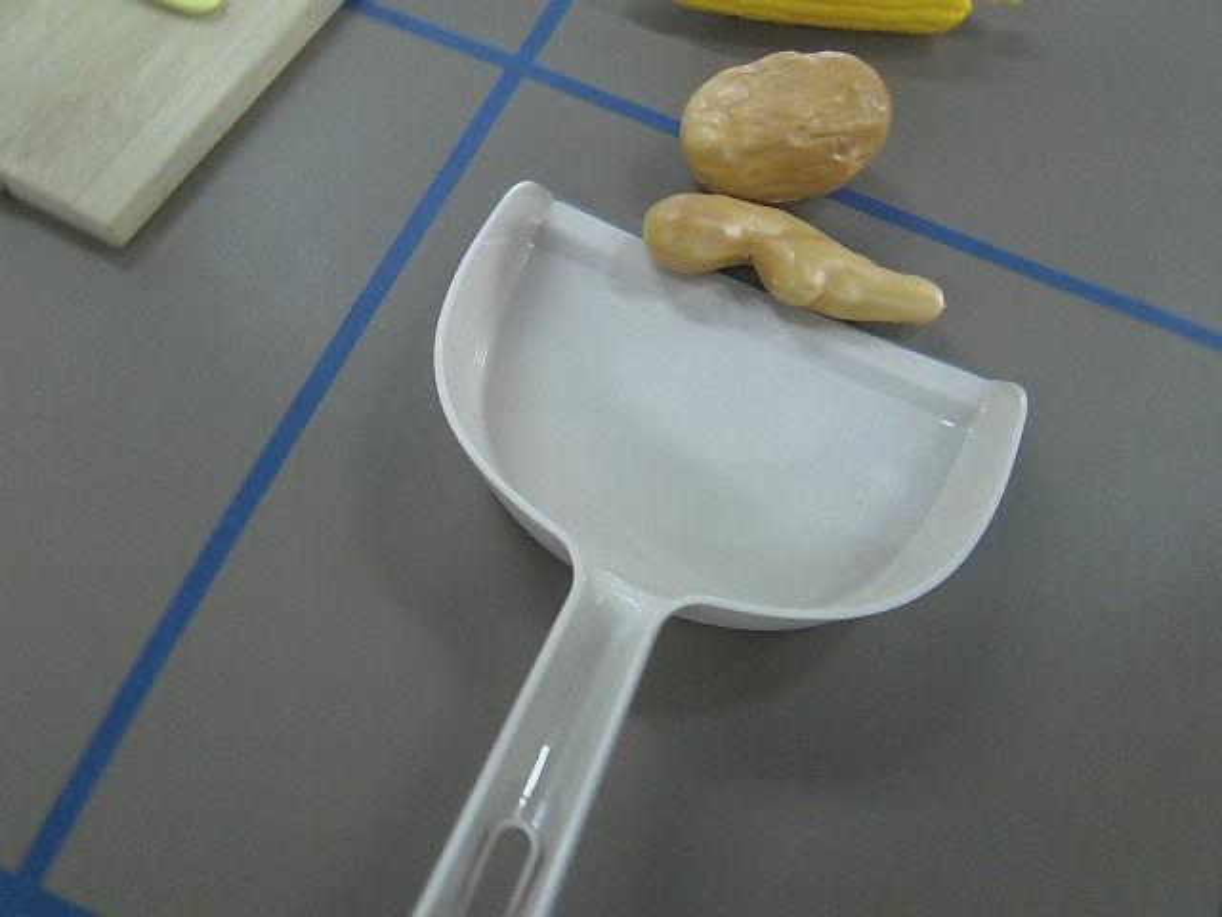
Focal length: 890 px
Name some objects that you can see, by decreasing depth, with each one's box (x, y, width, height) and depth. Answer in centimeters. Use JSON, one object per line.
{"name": "wooden cutting board", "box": [0, 0, 342, 246], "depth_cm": 39.9}
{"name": "brown potato", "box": [680, 52, 212, 151], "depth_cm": 37.9}
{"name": "tan ginger root", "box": [643, 193, 302, 130], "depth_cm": 37.3}
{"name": "white dustpan", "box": [416, 183, 609, 734], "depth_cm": 36.9}

